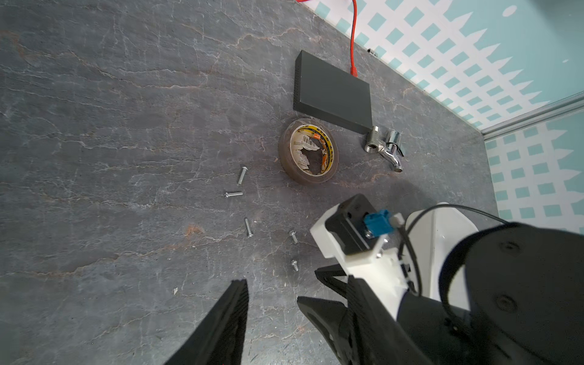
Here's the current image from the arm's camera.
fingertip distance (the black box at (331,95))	327 mm.
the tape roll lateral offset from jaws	Right: 21 mm.
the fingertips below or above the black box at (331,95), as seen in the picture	Below.
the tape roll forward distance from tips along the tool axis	264 mm.
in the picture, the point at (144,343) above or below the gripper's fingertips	Below.
